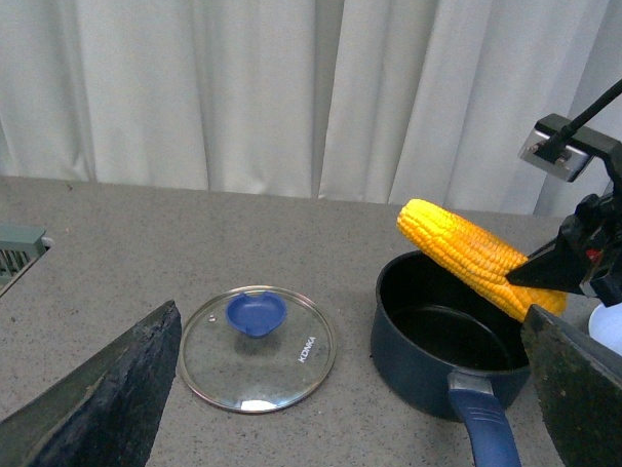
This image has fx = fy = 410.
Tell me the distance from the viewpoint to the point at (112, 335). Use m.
0.442 meters

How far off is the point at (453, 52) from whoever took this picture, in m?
0.575 meters

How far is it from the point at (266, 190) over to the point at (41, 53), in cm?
40.1 centimeters

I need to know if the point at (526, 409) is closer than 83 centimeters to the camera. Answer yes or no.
yes

